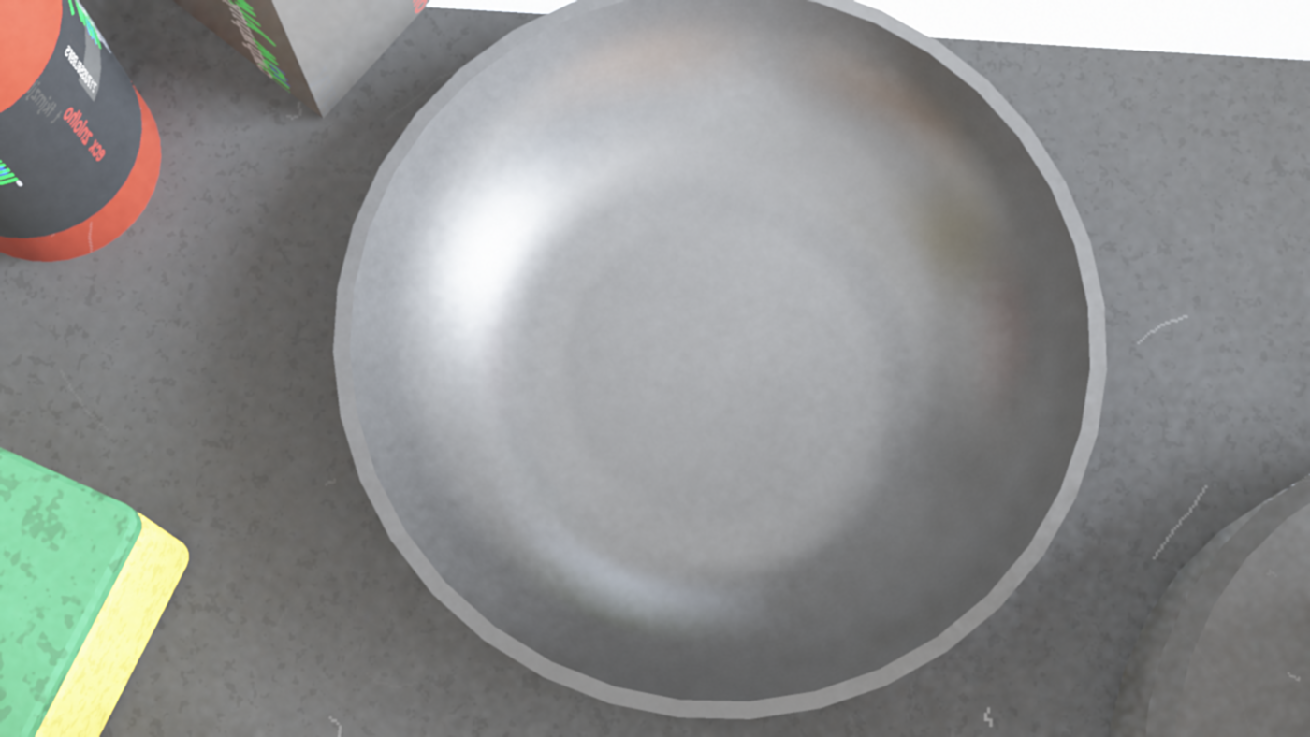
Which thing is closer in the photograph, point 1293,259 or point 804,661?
point 804,661

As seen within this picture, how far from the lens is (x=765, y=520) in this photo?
0.37 meters

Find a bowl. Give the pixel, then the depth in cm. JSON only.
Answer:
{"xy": [720, 351], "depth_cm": 37.4}

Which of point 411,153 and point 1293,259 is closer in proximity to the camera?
point 411,153

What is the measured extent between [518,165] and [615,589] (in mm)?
85

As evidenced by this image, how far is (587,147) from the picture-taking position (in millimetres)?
379

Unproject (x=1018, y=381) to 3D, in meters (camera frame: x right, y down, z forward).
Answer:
(0.069, 0.002, 0.361)

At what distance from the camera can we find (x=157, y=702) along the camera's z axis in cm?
36.1

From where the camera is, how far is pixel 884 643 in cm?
34.1

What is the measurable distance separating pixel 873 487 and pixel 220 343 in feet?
0.43

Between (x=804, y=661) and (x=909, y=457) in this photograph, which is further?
(x=909, y=457)

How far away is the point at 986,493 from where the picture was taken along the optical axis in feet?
1.17

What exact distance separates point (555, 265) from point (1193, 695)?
5.71 inches

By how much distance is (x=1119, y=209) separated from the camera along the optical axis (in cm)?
38.6

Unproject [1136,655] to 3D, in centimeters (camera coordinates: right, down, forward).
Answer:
(8.9, 5.3, 35.4)

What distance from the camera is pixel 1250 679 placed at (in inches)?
12.91

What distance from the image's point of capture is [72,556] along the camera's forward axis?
1.071 feet

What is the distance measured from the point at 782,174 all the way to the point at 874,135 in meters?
0.02
